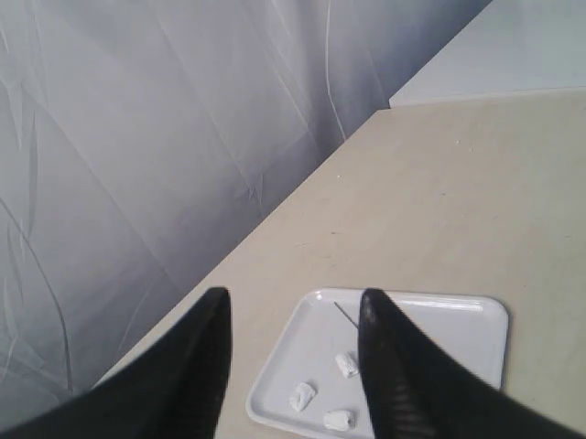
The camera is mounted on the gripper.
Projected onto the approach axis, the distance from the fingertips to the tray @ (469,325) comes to 0.313 m.
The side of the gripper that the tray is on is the right.
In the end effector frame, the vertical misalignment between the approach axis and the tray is 0.229 m down.
